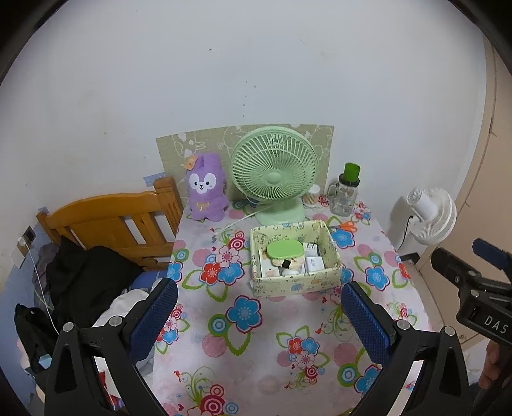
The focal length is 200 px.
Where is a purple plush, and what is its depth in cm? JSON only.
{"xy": [208, 203], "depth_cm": 61.1}
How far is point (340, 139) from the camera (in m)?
0.606
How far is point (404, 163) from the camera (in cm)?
67.7
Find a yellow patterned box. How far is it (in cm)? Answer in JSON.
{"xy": [306, 231], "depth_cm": 51.2}
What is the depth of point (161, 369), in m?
0.309
